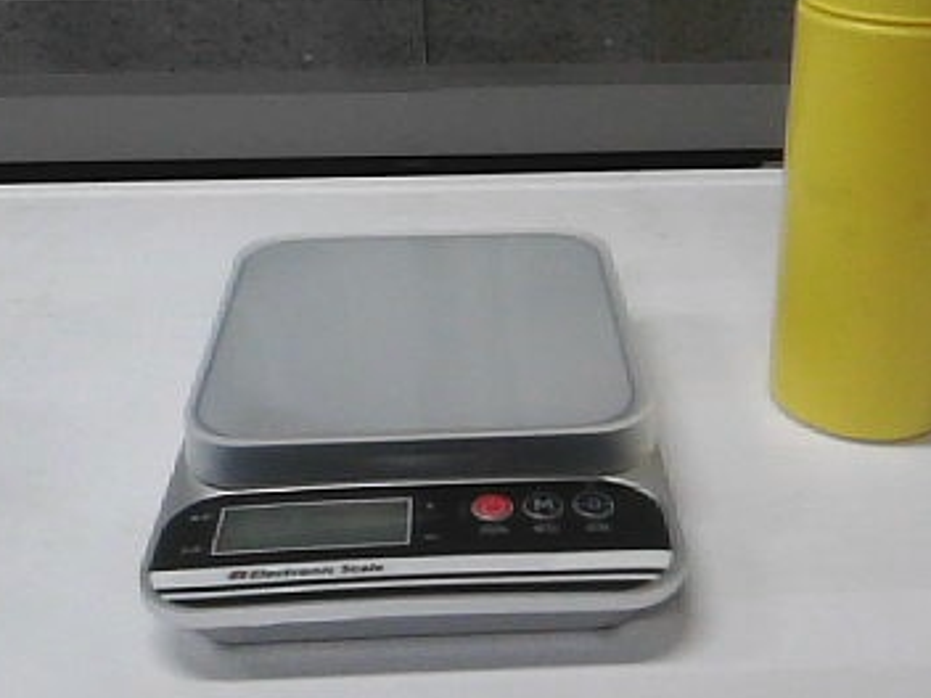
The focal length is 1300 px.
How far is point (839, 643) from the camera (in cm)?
34.4
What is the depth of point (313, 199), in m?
0.631
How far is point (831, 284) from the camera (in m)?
0.419
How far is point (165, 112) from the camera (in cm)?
66.2
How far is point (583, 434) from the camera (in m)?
0.380
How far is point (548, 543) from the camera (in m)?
0.349
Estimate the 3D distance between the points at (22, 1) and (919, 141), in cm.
43.8
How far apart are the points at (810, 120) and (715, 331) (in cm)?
11.7
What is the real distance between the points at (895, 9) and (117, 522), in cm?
27.9
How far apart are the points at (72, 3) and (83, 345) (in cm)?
20.7
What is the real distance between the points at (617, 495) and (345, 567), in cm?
8.0
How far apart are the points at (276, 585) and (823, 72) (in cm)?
22.1
